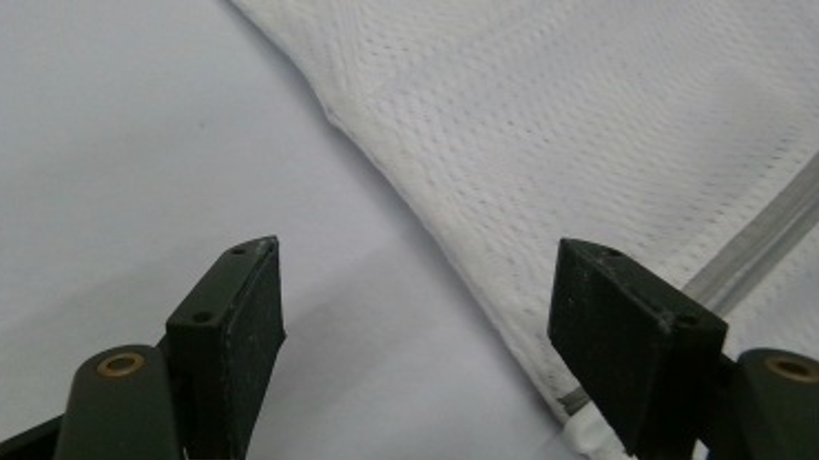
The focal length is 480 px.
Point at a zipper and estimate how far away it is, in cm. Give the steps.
Position in the image: (775, 237)
Endpoints: (762, 213), (794, 244)
Size in the image = √((794 - 762)² + (244 - 213)²) = 45 px
True size ≈ 1.7 cm
Distance = focal length × true size / size in the image = 480 × 1.7 / 45 = 18.1 cm
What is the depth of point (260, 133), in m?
0.16
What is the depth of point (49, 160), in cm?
14.4
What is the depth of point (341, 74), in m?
0.18
